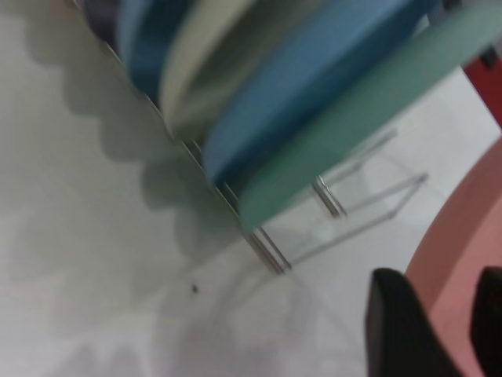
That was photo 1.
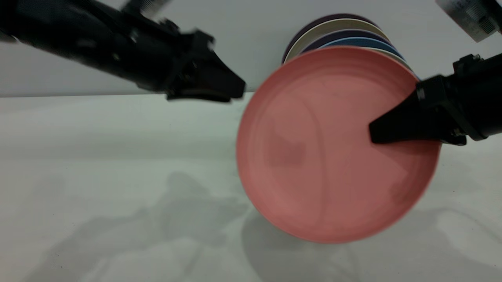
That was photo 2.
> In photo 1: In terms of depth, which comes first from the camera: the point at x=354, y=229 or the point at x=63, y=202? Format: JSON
{"value": "point at x=63, y=202"}
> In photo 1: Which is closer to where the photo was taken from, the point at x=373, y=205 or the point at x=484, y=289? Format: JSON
{"value": "point at x=484, y=289"}
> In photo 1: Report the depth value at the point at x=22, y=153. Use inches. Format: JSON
{"value_in": 11.5}
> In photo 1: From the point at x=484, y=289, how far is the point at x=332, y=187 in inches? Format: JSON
{"value_in": 12.0}
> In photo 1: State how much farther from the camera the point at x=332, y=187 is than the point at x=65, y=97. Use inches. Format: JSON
{"value_in": 4.3}
